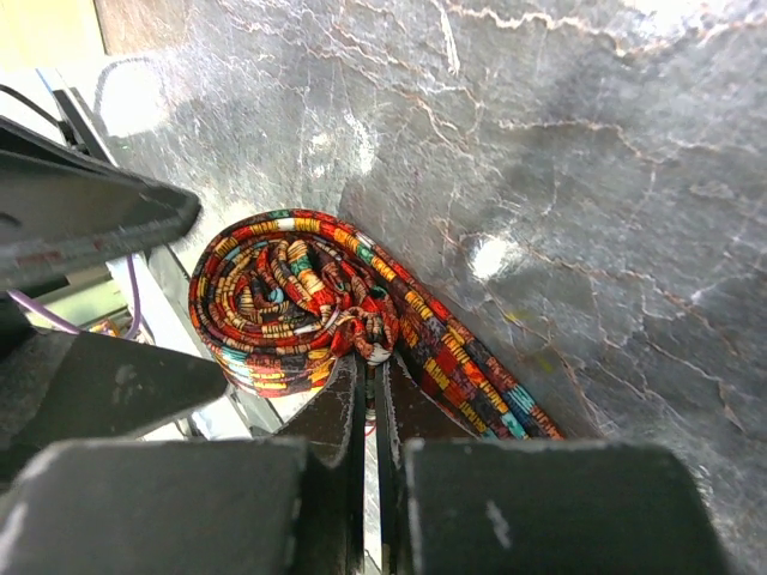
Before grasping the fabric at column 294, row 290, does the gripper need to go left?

yes

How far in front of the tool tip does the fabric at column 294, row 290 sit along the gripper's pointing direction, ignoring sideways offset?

0.007 metres

